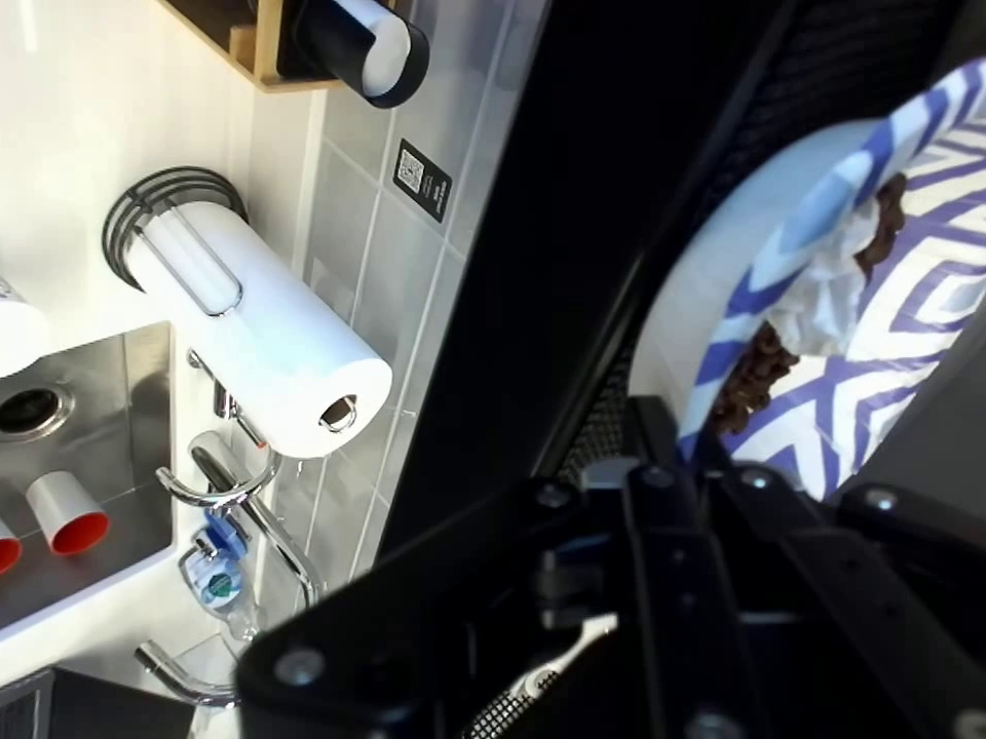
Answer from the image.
**Let's figure out how wide the paper towel roll at 288,357 is. Report lengths in centimeters. Tell me briefly.**
Roughly 12.4 centimeters.

**Report the longest visible dimension of the paper towel roll at 288,357. Report lengths in centimeters. Tell me briefly.**
It's about 31.4 centimeters long.

